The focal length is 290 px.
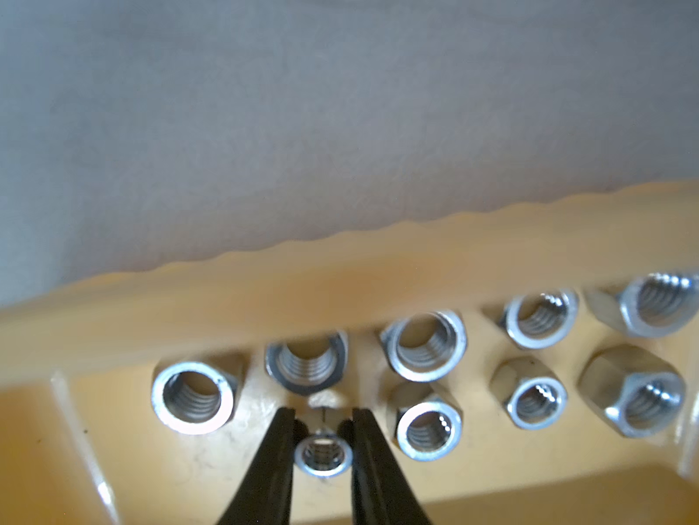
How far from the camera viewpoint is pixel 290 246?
0.090m

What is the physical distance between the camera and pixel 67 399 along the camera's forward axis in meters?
0.092

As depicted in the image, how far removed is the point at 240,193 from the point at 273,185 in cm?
1.0

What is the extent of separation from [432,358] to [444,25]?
0.087m

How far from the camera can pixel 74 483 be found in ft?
0.316

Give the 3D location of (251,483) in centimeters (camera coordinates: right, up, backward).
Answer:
(-2.2, -4.6, -6.4)

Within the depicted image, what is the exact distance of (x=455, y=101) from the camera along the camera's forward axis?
0.282 ft

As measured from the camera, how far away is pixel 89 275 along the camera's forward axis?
8.5 centimetres

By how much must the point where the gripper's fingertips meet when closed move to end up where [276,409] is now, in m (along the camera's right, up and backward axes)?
(-0.018, 0.002, -0.007)

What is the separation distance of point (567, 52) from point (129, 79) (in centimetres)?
12.0

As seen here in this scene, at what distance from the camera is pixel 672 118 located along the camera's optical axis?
0.096 meters

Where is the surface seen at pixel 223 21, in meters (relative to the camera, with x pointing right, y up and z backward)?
(-0.033, 0.058, -0.073)

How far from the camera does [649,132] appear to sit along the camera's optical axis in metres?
0.096

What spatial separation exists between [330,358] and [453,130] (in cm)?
7.3

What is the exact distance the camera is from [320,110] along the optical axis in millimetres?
82

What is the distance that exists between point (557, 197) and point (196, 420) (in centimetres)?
12.9

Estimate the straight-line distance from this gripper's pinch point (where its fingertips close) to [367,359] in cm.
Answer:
2.4

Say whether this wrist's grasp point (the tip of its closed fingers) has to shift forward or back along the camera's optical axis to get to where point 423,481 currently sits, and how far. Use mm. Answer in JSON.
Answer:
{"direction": "forward", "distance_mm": 23}

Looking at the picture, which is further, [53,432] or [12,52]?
[53,432]

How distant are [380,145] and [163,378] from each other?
89mm

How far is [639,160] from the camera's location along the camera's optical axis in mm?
98

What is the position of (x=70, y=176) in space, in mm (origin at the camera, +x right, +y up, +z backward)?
(-80, 23, -78)

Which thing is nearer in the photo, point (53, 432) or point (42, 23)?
point (42, 23)

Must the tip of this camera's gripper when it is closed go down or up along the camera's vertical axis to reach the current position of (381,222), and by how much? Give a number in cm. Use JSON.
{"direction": "up", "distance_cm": 6.1}

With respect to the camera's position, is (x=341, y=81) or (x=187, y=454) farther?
(x=187, y=454)
